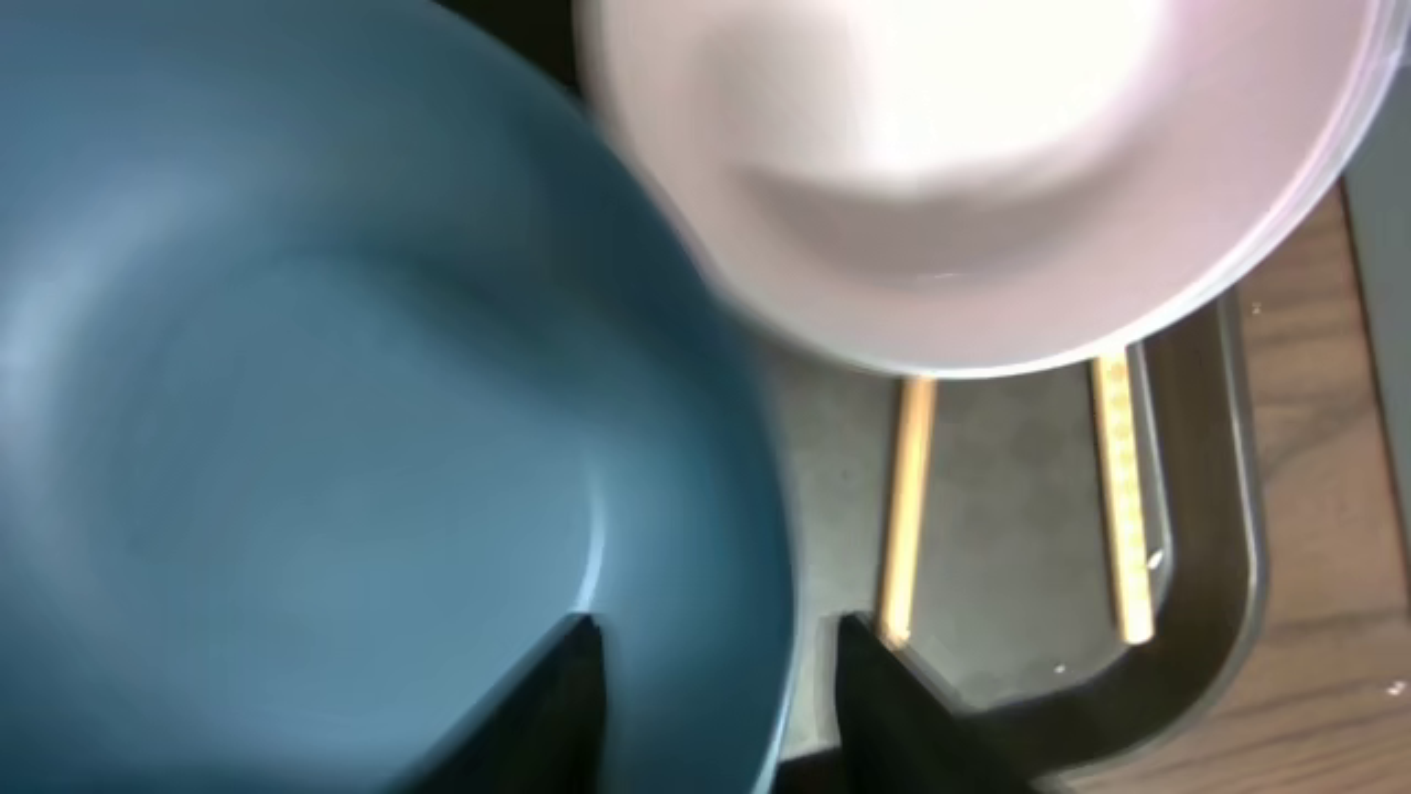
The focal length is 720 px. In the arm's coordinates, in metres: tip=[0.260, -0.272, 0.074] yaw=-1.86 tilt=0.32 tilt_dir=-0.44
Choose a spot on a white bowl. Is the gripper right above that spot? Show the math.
White bowl: pixel (962, 228)
Where the gripper would land: (693, 511)
Offset right in the picture ≈ 0.061 m
Offset up in the picture ≈ 0.062 m
Picture right, in the arm's axes = (cos(yaw), sin(yaw)) = (cos(-1.86), sin(-1.86)) = (-0.285, -0.958)
Picture up, in the arm's axes = (-sin(yaw), cos(yaw)) = (0.958, -0.285)
Move = offset right × picture right + offset up × picture up = 0.061 × (-0.285, -0.958) + 0.062 × (0.958, -0.285) = (0.042, -0.076) m
Goal = tip + move = (0.260, -0.272) + (0.042, -0.076) = (0.302, -0.348) m
Length of the move = √(0.042² + (-0.076)²) = 0.087 m
Lined up (within 0.02 m)? 0.087 ≥ 0.02, so no
